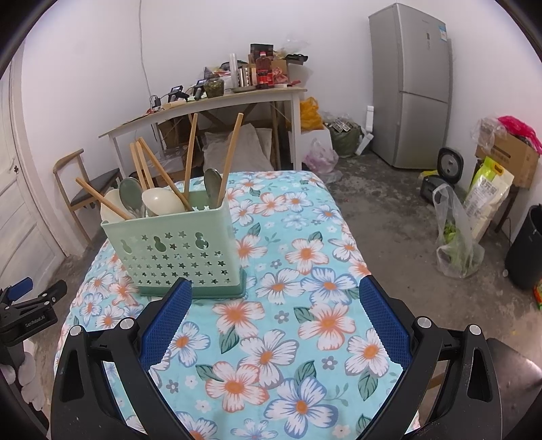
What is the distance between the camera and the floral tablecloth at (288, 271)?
0.310 meters

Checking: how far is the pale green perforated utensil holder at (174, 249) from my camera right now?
0.233 meters

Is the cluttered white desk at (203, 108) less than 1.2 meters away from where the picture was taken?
Yes

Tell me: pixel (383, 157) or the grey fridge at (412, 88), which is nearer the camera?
The grey fridge at (412, 88)

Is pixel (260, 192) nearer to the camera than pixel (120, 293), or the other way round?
Pixel (120, 293)

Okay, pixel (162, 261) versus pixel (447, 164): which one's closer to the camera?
Pixel (162, 261)

